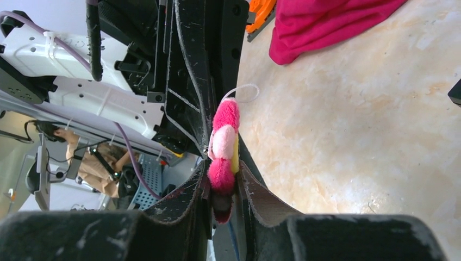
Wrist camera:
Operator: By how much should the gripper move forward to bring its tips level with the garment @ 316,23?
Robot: 270 mm
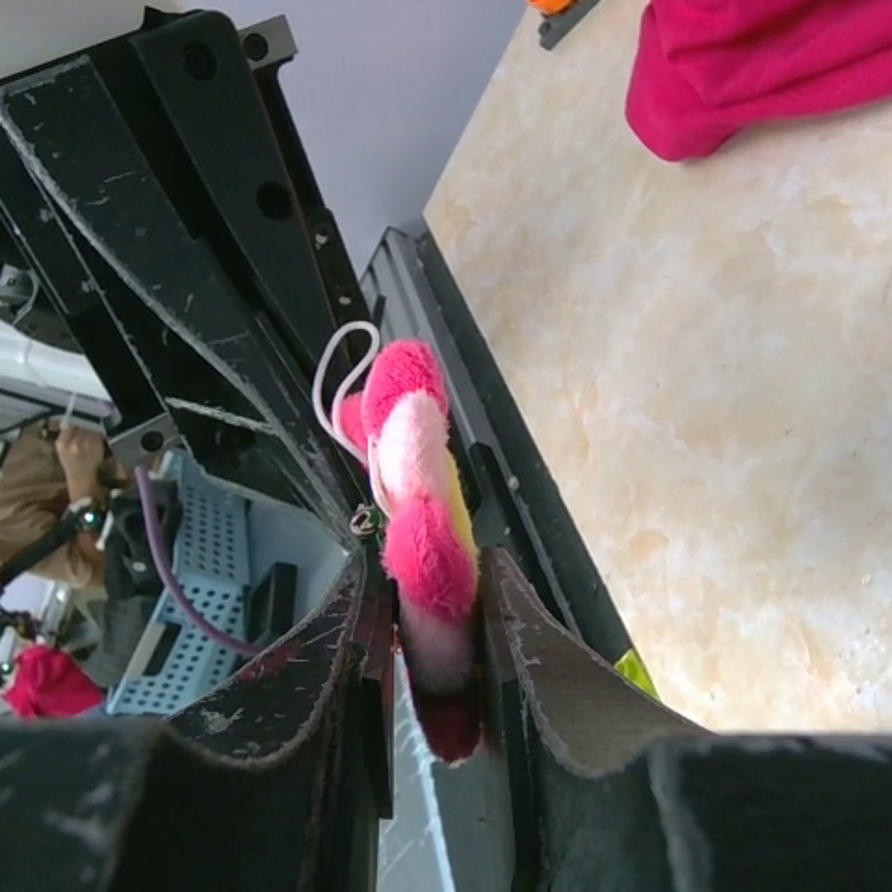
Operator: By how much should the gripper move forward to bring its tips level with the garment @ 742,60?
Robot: 261 mm
